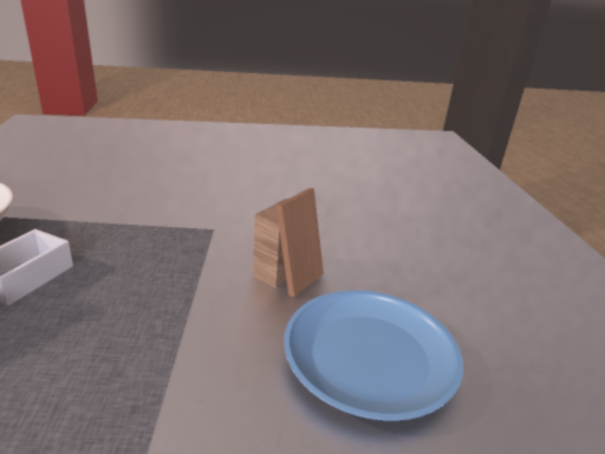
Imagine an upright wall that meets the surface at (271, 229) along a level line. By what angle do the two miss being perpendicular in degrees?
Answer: 89 degrees.
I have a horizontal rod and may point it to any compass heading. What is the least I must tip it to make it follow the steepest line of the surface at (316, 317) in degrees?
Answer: 25 degrees.
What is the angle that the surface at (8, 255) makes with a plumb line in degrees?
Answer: 0 degrees.
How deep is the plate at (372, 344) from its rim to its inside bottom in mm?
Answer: 13 millimetres.
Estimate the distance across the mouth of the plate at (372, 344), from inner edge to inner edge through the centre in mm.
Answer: 146 millimetres.
